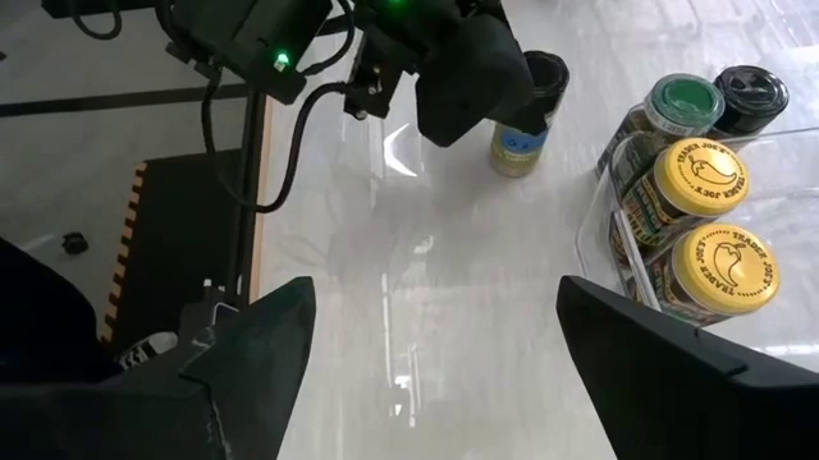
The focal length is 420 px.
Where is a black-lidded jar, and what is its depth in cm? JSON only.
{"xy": [751, 88], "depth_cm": 27.5}
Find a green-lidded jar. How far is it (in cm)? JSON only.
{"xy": [681, 109], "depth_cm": 27.0}
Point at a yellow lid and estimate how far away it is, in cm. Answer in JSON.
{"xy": [726, 270], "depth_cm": 21.8}
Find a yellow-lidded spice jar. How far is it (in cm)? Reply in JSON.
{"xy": [692, 187], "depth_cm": 23.8}
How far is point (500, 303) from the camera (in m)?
0.33
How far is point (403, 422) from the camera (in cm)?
30.1
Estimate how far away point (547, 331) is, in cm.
32.1
